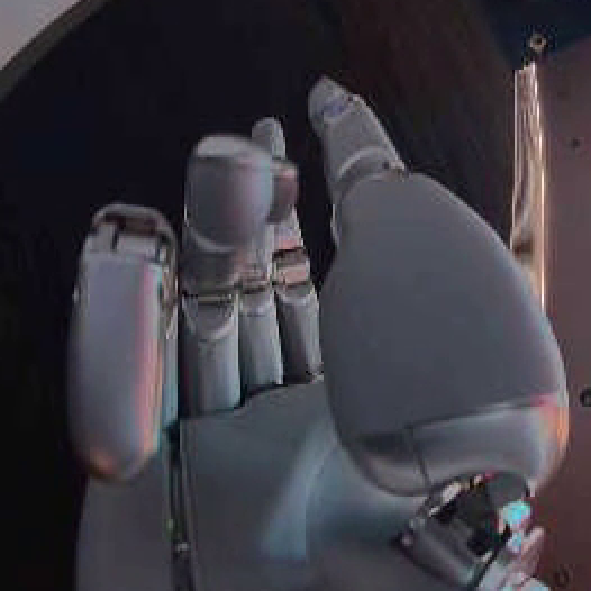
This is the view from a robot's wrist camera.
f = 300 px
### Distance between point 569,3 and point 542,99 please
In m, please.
I'd say 0.76 meters.

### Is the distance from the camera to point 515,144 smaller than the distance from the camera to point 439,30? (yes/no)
No

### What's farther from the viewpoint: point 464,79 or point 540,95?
Looks like point 540,95.

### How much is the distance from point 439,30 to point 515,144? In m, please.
Estimated: 1.10 meters.

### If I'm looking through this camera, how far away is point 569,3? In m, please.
The camera is 1.25 meters from point 569,3.

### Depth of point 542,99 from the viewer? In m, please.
About 1.63 meters from the camera.

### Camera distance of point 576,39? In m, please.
That's 1.41 meters.

